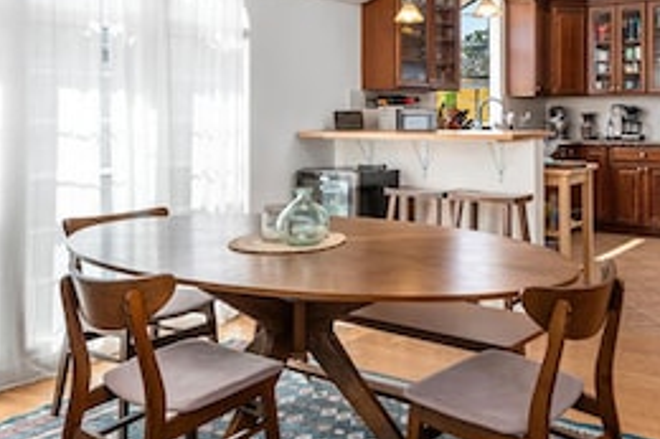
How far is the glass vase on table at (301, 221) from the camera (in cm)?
242.6
